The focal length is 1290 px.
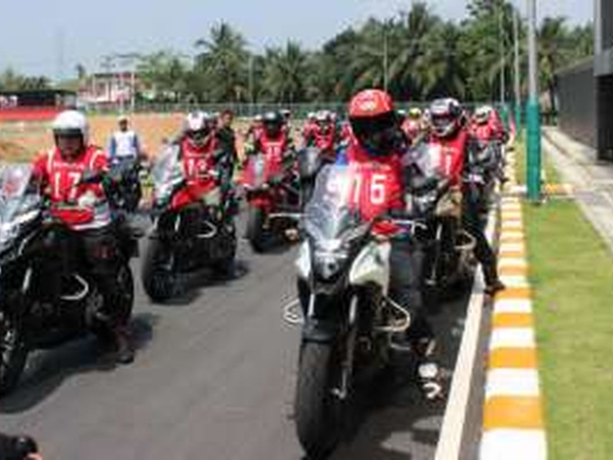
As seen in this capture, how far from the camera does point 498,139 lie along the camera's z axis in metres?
22.8

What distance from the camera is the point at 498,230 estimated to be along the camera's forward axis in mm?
17493

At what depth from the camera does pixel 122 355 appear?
9.35 meters

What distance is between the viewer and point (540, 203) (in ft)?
70.4

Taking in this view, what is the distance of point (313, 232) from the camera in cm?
679

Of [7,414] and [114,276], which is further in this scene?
[114,276]

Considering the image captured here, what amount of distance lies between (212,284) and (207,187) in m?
1.00

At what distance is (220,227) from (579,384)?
19.0ft

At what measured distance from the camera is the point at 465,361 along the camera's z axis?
890 cm

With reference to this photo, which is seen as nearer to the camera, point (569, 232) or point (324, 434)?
point (324, 434)

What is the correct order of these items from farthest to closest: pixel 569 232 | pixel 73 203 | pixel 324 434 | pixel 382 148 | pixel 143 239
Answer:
pixel 569 232, pixel 143 239, pixel 73 203, pixel 382 148, pixel 324 434

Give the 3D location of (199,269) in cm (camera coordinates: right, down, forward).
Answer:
(-108, 40, 1306)

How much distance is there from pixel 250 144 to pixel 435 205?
10.5 meters

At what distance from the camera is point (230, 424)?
746 cm

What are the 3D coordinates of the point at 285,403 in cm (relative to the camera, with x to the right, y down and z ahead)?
(-13, 107, 794)

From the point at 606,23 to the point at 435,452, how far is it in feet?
102

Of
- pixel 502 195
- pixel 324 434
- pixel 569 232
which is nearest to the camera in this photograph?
pixel 324 434

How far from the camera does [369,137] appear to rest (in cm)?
777

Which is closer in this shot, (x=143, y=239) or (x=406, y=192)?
(x=406, y=192)

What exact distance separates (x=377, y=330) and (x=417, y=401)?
2.96ft

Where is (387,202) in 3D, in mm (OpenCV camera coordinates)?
(475, -163, 7539)

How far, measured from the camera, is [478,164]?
14.5m

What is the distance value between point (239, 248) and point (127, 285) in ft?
20.2
